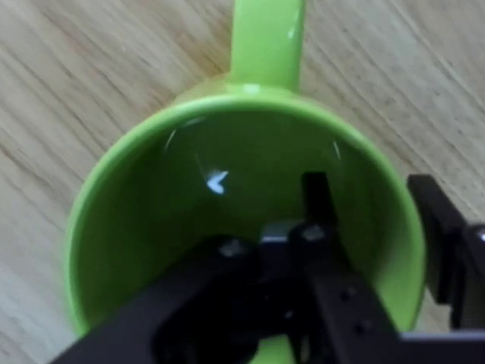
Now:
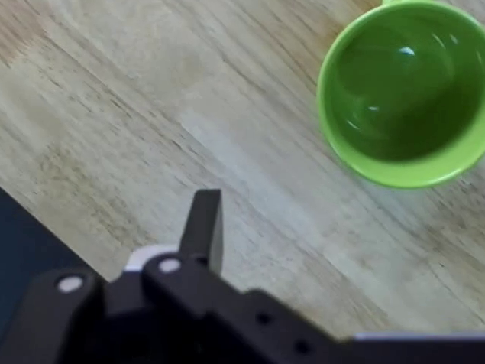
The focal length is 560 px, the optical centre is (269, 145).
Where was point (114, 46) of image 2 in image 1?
out of view
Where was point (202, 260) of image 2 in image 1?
on the gripper
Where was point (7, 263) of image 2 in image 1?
out of view
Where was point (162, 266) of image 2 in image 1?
on the gripper
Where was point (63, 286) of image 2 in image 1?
on the gripper
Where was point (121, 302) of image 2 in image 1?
on the gripper
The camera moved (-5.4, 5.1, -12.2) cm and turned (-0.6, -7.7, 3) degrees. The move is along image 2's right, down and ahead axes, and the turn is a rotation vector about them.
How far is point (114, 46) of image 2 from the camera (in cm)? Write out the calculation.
Match in image 1: out of view, so can't triangulate
Depth ~ 36.0 cm
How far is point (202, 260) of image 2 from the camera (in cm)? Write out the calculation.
Match in image 1: it moves with the camera, so can't triangulate
Depth ~ 12.4 cm
